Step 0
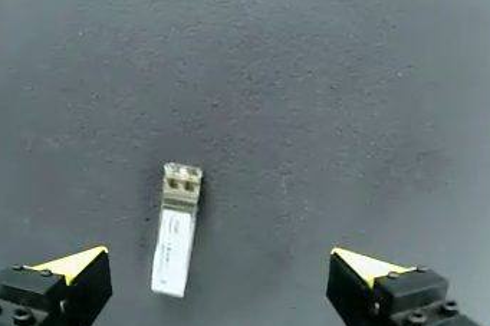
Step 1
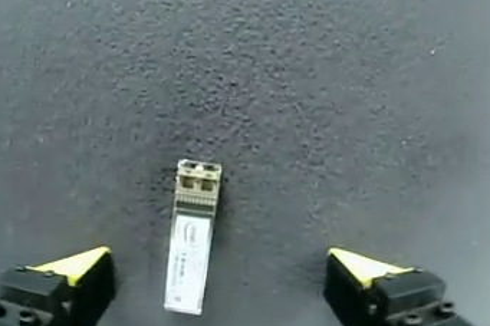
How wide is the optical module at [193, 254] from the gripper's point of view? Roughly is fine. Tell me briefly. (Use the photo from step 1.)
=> 13mm, roughly.
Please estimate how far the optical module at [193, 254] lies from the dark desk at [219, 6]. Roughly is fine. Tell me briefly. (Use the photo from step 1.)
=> roughly 87mm
